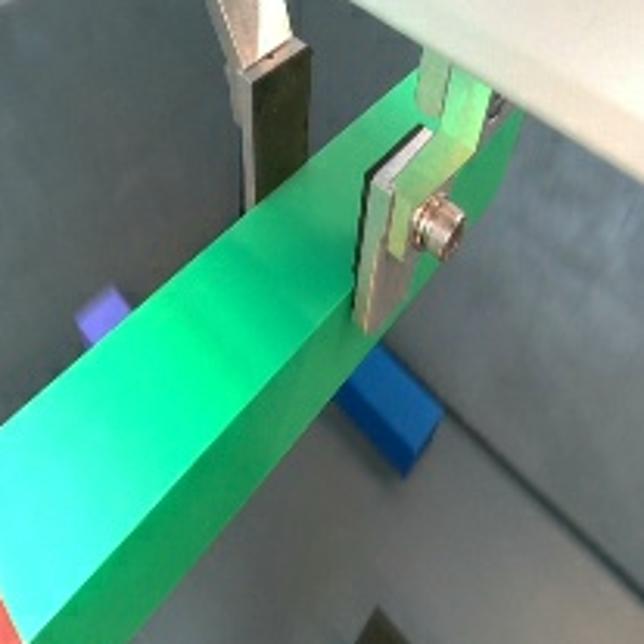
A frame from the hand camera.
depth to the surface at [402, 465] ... 37.7 cm
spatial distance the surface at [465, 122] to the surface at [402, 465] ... 28.5 cm
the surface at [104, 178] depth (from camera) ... 40.7 cm
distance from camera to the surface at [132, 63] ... 42.0 cm
